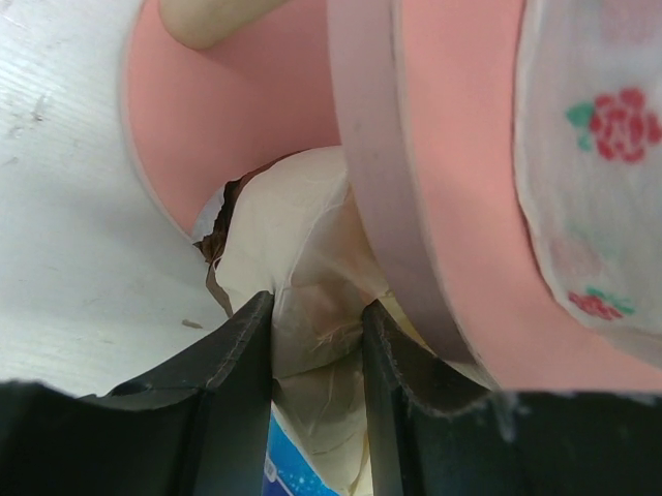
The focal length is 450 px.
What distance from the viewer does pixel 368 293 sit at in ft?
0.435

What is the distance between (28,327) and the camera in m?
0.206

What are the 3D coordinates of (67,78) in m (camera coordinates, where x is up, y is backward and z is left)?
(0.075, -0.198, 0.116)

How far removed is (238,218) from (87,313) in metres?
0.107

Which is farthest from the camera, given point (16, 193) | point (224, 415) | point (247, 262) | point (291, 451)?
point (291, 451)

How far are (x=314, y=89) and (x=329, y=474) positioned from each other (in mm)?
180

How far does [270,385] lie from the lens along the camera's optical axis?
0.370 ft

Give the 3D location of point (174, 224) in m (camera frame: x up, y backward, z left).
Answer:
(0.012, -0.232, 0.081)

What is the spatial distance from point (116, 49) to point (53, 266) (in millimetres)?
104

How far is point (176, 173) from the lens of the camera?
20.4 centimetres

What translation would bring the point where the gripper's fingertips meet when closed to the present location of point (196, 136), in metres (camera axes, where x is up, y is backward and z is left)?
(0.069, -0.056, 0.058)

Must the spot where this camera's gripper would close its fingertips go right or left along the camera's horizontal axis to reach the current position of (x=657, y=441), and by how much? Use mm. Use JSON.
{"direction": "right", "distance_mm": 27}

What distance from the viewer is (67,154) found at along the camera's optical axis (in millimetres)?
203

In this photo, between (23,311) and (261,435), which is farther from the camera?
(23,311)

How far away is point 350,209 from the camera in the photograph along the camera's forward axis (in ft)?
0.417

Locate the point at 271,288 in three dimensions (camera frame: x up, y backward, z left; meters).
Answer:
(-0.013, -0.139, 0.018)

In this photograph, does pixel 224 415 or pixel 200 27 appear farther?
pixel 200 27

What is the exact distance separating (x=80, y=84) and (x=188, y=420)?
0.199m

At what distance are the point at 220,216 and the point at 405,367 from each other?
5.43 inches

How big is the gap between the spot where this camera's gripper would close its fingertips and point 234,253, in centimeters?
4.2

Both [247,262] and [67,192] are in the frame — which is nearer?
[247,262]

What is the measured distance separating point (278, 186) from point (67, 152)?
11.4 cm

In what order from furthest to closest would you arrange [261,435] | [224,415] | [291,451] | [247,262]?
[291,451] → [247,262] → [261,435] → [224,415]

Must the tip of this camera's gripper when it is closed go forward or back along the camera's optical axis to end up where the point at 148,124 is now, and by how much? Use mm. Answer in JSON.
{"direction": "forward", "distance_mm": 44}

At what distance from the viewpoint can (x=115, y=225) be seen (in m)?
0.219

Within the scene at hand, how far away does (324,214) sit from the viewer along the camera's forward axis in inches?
4.97

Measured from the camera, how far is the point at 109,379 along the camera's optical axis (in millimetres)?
230
